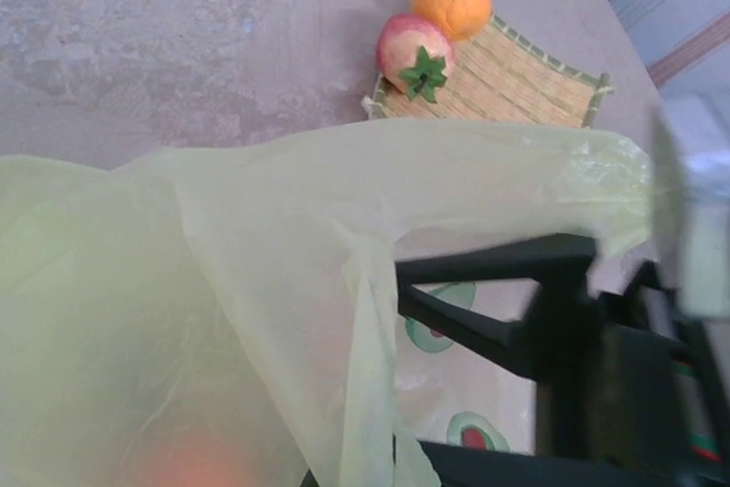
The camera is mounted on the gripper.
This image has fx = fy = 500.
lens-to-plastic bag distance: 280mm
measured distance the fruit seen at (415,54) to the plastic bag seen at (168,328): 256mm
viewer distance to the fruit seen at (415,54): 357mm
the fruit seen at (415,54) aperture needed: 60mm
